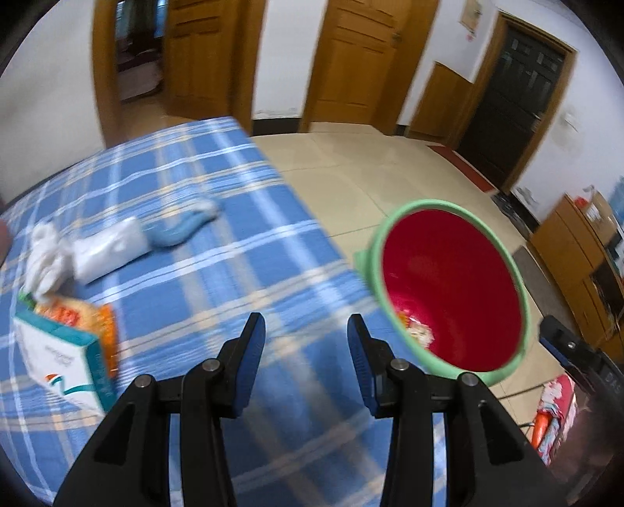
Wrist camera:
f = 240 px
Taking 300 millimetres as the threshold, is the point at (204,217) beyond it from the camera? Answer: No.
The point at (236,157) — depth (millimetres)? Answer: 258 millimetres.
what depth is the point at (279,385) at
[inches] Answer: 5.1 inches.
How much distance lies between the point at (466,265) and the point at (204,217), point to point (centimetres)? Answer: 38.0 centimetres.
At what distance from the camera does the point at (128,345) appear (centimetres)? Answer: 11.9 centimetres.
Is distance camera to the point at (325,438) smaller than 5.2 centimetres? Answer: No.
